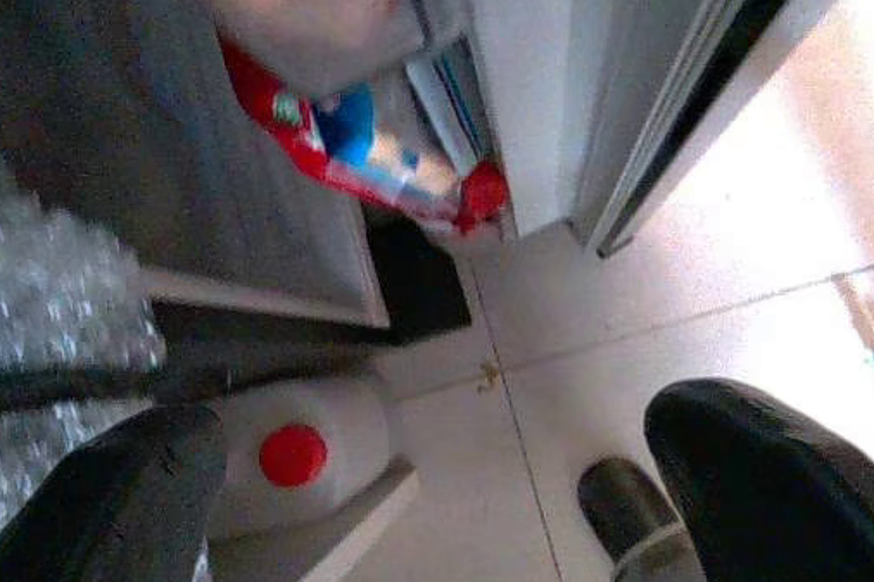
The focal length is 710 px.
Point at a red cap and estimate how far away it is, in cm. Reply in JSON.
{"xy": [294, 456], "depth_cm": 49.9}
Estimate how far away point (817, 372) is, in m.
0.62
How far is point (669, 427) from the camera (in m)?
0.10
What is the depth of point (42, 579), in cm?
6.2
